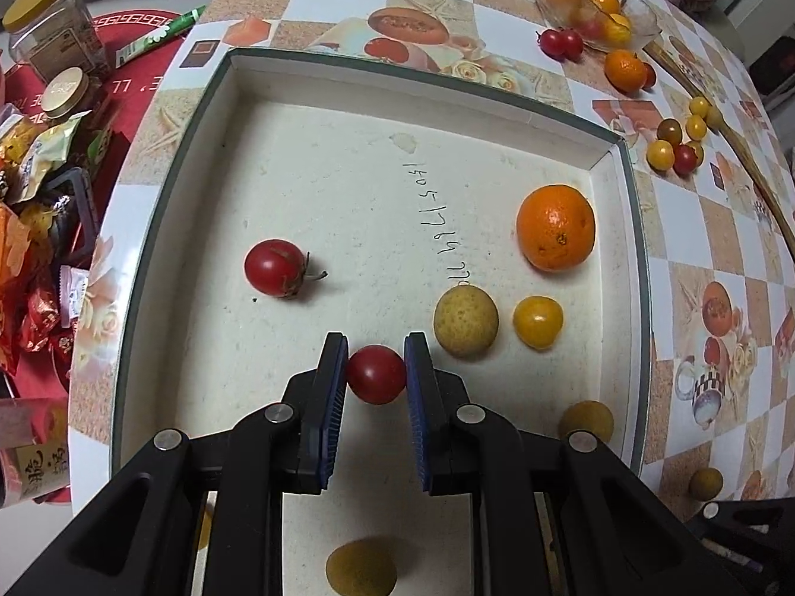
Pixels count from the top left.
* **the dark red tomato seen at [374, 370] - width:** 2.0 centimetres
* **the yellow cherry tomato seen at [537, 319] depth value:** 13.7 centimetres
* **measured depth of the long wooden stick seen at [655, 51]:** 25.5 centimetres
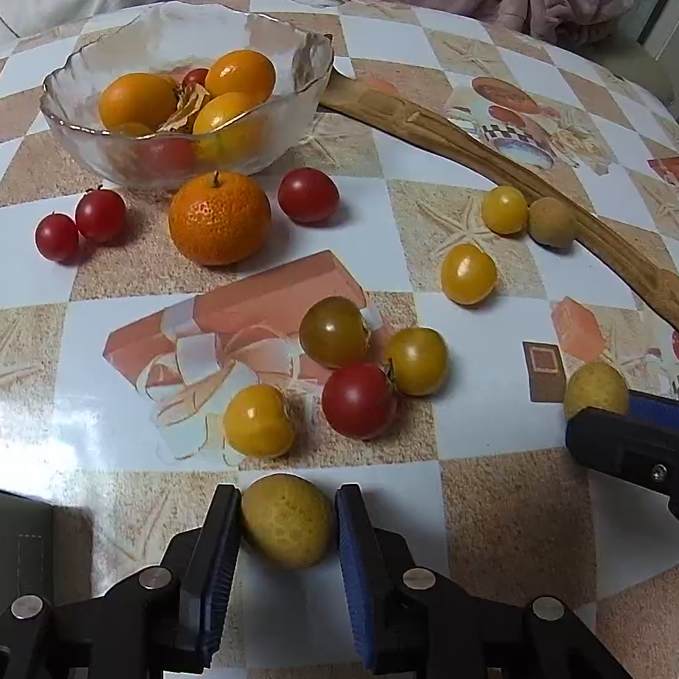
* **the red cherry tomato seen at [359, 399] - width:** 2.2 centimetres
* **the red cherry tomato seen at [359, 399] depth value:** 12.4 centimetres
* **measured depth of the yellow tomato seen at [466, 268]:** 14.2 centimetres
